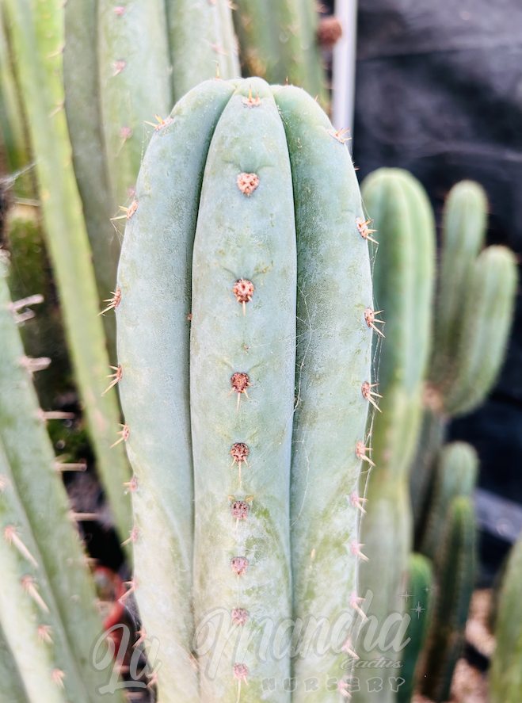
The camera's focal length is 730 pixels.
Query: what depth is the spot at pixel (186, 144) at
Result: approximately 0.250 m
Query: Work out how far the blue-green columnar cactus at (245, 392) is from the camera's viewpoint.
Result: approximately 0.248 m
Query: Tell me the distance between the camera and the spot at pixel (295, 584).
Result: approximately 0.286 m
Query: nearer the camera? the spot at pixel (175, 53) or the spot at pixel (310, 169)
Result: the spot at pixel (310, 169)
